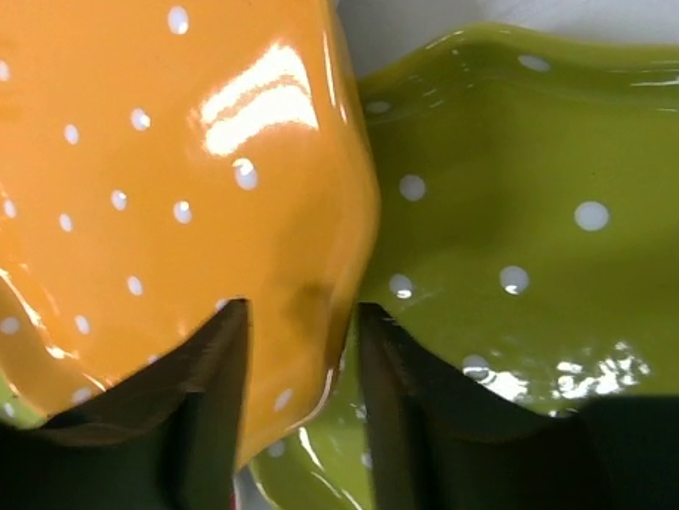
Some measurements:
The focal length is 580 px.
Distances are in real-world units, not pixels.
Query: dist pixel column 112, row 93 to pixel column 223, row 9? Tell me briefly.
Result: About 0.049 m, straight-line.
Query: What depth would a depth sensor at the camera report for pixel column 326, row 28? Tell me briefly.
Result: Somewhere near 0.123 m.
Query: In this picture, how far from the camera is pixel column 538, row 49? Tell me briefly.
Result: About 0.124 m from the camera.
